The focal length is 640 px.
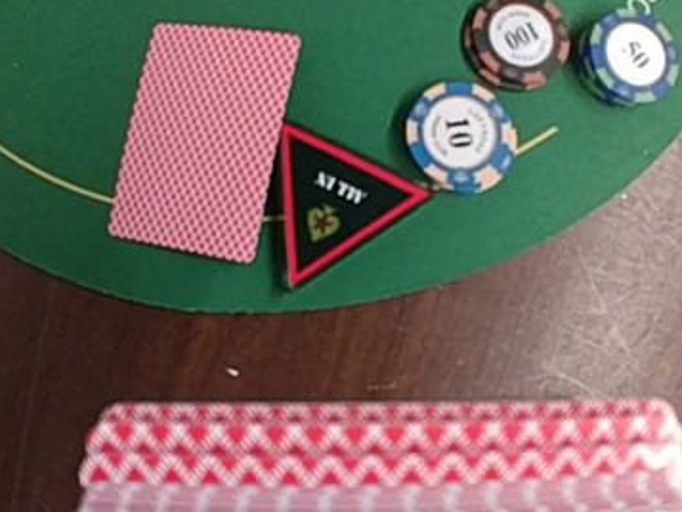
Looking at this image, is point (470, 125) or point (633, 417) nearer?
point (633, 417)

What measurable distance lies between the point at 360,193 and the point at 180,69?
87mm

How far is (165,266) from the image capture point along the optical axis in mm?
248

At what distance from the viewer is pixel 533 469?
5.8 centimetres

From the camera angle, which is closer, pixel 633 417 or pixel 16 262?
pixel 633 417

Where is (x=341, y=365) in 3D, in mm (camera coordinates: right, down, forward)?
(0, 43, 249)

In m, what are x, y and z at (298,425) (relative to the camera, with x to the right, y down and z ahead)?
(-0.004, 0.017, 0.063)

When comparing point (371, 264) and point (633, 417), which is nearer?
point (633, 417)

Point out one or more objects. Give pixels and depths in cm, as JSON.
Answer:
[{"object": "dark brown wooden table", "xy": [593, 304], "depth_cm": 24.8}]

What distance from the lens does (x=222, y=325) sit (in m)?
0.250

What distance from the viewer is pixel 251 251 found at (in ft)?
0.777

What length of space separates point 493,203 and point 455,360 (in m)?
0.064

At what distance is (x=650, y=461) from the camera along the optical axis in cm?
5.8

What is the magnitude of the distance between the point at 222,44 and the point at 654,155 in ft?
0.593

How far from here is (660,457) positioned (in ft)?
0.191

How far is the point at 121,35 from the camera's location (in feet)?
0.811

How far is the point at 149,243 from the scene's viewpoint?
9.64 inches

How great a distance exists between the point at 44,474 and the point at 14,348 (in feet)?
0.186
